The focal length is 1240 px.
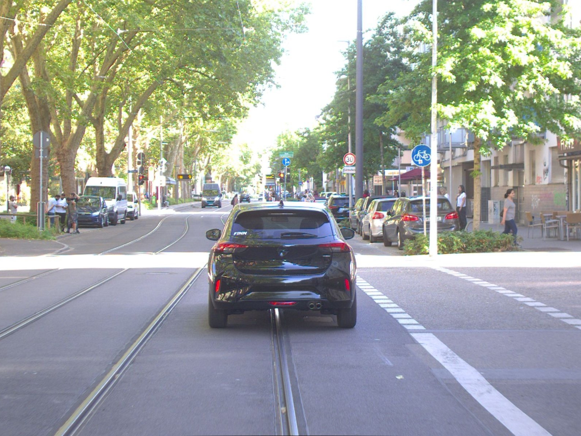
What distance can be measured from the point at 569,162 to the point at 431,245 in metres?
13.2

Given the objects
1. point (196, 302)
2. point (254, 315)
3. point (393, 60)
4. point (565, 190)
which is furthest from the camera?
point (393, 60)

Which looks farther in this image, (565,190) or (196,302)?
(565,190)

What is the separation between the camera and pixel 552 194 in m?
47.6

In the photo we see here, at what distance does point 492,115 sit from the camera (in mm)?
31345

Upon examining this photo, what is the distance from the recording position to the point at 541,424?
28.6ft

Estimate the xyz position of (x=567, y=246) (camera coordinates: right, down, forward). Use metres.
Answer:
(7.82, 0.80, 35.16)

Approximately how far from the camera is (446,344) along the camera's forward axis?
13.1 meters

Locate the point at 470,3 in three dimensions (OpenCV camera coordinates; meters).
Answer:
(4.84, -5.75, 33.55)

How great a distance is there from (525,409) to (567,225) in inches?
1177

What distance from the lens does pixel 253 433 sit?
26.4 feet

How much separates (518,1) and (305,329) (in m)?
20.3

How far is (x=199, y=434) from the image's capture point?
7971mm

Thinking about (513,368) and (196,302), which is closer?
(513,368)

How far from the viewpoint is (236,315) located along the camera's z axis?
13.7 meters

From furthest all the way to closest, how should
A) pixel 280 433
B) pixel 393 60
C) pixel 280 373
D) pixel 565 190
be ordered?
pixel 393 60 > pixel 565 190 > pixel 280 373 > pixel 280 433

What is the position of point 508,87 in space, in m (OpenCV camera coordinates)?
(5.60, -3.35, 32.02)

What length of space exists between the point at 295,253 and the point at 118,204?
5410cm

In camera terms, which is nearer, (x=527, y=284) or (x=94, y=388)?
(x=94, y=388)

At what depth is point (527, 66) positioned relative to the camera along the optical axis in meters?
33.9

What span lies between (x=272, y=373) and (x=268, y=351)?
1.48 m

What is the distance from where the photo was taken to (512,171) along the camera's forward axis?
55.9 m

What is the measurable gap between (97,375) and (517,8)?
2358 cm
